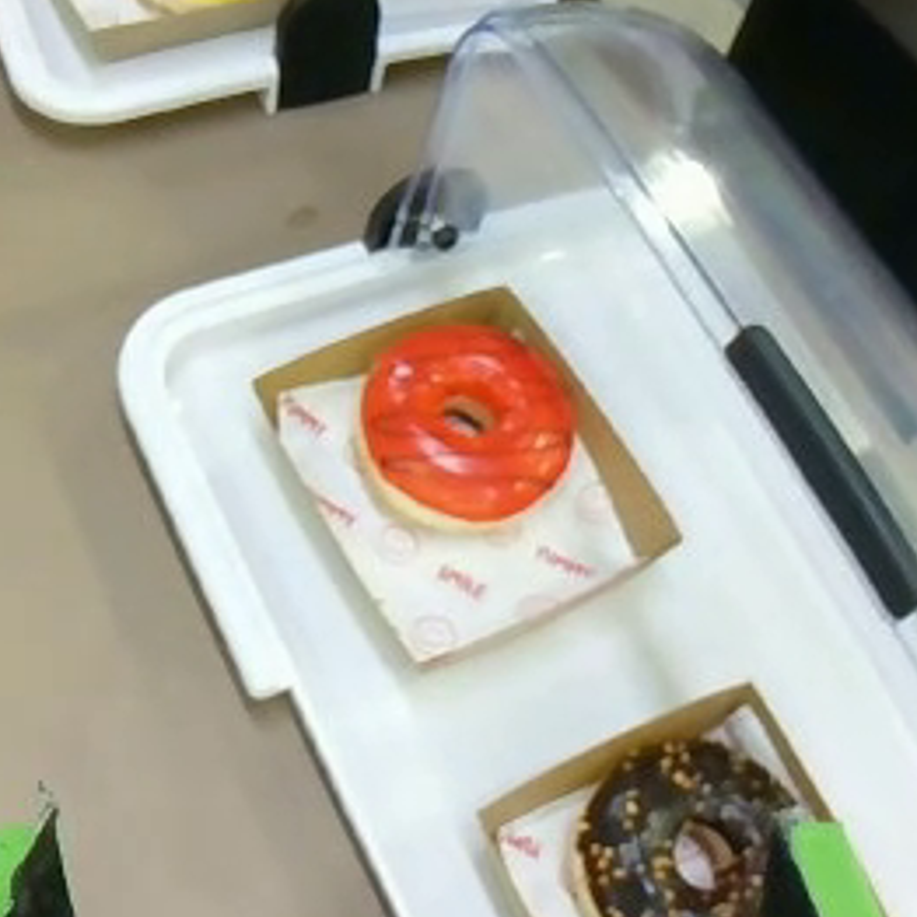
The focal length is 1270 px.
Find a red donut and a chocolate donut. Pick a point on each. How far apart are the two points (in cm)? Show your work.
Red donut: at (470, 418), depth ≈ 52.2 cm
Chocolate donut: at (680, 824), depth ≈ 45.1 cm
Difference in the image plane ≈ 17.0 cm
Depth difference = 52.2 - 45.1 = 7.1 cm
Straight-line distance = sqrt(difference in the image plane^2 + depth difference^2) = sqrt(17.0^2 + 7.1^2) = 18.4 cm
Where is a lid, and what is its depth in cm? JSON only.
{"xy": [565, 96], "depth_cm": 41.3}
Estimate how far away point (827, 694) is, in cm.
51.6
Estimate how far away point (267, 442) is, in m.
0.524
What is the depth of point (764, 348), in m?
0.346
